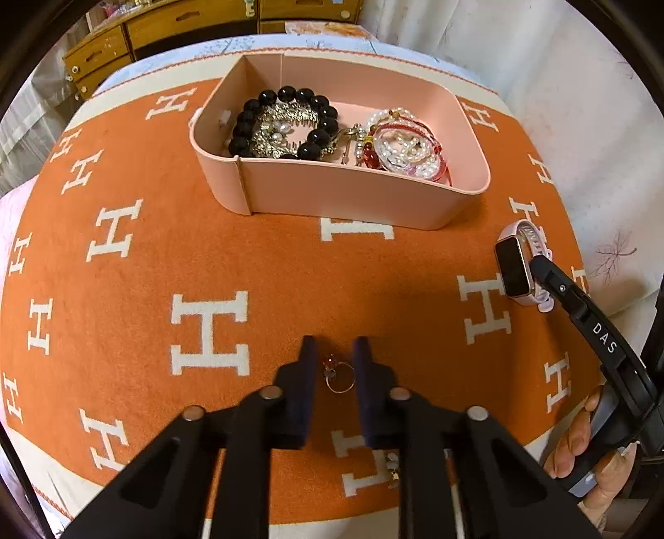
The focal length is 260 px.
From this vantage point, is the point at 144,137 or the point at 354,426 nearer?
the point at 354,426

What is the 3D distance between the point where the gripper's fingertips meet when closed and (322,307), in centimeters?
2.2

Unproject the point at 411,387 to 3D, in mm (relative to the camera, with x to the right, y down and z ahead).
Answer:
(45, 60, 131)

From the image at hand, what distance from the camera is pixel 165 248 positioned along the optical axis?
0.134 metres

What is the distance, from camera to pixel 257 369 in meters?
0.123

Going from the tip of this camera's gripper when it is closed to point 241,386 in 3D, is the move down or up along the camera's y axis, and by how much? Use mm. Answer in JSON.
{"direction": "down", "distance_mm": 20}

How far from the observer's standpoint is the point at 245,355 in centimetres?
12.4

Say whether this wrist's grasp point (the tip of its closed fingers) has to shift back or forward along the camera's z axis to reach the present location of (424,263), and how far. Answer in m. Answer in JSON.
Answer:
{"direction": "forward", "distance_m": 0.023}

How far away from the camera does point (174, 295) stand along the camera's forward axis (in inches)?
5.01

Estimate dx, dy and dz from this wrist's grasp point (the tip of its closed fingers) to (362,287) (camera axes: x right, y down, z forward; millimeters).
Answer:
(18, -31, 13)

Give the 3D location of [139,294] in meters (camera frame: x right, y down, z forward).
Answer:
(-0.116, 0.008, 0.124)

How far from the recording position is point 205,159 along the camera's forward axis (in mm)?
103

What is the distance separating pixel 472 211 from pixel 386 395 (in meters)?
0.164

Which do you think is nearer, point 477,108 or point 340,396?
point 340,396

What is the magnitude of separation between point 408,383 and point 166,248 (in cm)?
16.5

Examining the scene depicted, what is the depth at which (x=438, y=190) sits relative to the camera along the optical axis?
0.387 feet

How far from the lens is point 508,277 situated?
0.151m

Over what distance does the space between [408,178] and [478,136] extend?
190 mm

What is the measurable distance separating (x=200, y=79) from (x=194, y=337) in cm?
27.1

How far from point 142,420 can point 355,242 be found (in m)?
0.171

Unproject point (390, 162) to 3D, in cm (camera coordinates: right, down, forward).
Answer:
(4.3, -8.5, 16.5)

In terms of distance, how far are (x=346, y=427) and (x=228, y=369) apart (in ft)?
0.230

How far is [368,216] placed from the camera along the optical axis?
14.9cm

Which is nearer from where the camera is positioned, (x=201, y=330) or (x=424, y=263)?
(x=201, y=330)

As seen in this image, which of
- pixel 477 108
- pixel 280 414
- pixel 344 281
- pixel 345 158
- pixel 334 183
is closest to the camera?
pixel 280 414

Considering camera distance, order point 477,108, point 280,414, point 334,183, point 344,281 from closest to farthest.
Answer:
point 280,414 → point 334,183 → point 344,281 → point 477,108

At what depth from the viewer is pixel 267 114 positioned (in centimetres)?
16.2
